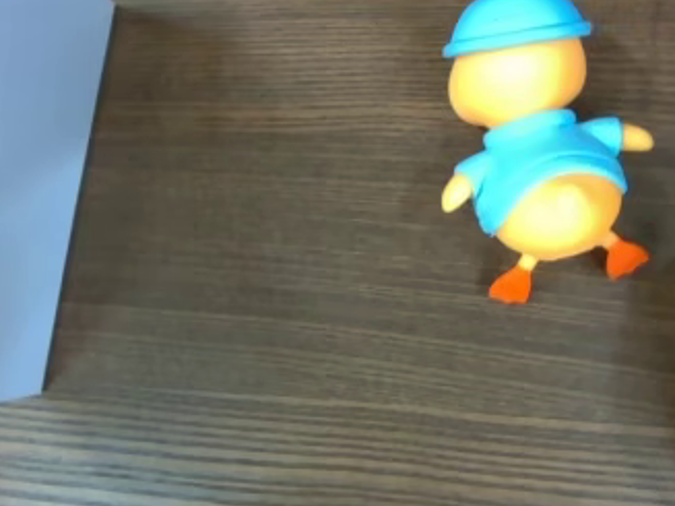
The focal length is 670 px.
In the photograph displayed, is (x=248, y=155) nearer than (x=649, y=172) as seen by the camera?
No

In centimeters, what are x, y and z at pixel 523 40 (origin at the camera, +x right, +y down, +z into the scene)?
(6.6, -7.5, 24.3)

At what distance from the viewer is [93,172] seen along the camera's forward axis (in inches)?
12.48

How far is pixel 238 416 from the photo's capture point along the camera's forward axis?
294 mm

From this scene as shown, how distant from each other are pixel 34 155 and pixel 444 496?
22.4 centimetres

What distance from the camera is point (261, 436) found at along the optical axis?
0.956 feet

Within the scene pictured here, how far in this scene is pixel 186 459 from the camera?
296 millimetres

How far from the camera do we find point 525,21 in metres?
0.244

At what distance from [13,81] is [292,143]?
11.5 centimetres

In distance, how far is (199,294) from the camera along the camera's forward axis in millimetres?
303

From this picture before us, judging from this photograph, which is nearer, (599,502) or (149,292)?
(599,502)

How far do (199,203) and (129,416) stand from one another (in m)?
0.103

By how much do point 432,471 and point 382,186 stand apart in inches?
4.86

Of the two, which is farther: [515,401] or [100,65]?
[100,65]

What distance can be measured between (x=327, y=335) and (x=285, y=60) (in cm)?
12.5

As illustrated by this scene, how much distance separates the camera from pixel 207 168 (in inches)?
12.11

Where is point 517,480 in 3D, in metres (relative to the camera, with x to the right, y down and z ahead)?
(0.074, 0.094, 0.273)

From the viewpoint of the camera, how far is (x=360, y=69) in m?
0.301

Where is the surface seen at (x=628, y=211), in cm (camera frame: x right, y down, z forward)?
(11.9, -1.7, 27.7)

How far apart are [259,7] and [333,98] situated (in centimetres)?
5.6

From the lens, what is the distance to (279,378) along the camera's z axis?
293mm
